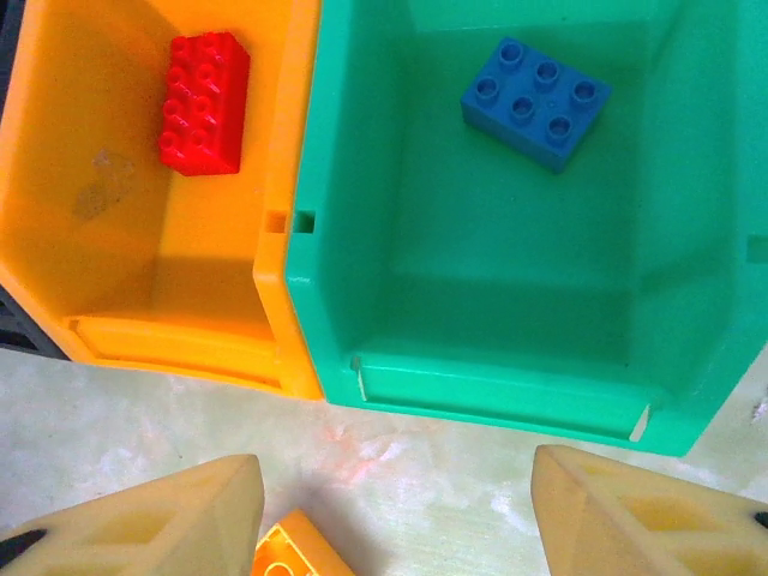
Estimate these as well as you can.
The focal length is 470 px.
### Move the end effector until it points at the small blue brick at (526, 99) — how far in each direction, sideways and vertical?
51 mm right and 63 mm up in the gripper frame.

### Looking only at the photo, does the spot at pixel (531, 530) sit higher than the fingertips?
No.

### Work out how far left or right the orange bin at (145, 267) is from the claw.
About 123 mm left, I think.

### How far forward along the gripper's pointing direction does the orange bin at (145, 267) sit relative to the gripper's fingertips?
146 mm forward.

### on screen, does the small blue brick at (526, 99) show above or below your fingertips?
In the image, the small blue brick at (526, 99) is above the fingertips.

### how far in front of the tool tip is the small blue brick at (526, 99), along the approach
124 mm.

